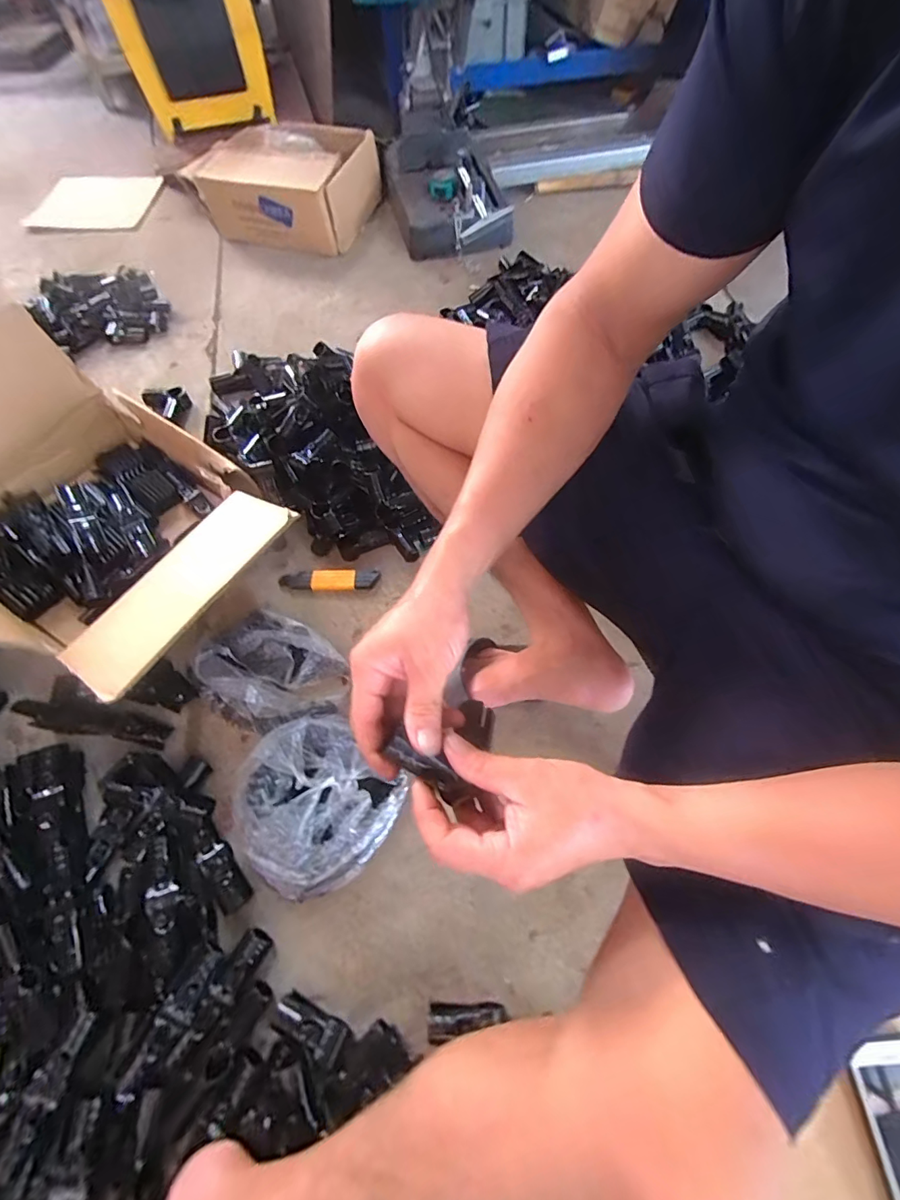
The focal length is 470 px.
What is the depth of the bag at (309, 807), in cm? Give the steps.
Edges: (351, 733), (238, 851)
Physical span across the view ≈ 20.3 cm
Apparent span = √((351 − 238)² + (851 − 733)²) = 163 px
Depth = focal length × physical span ÷ apparent span = 470 × 20.3 ÷ 163 = 58.5 cm
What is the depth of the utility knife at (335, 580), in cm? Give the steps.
Edges: (278, 580), (379, 580)
Physical span across the view ≈ 15.8 cm
Apparent span = 379 − 278 = 101 px
Depth = focal length × physical span ÷ apparent span = 470 × 15.8 ÷ 101 = 73.5 cm
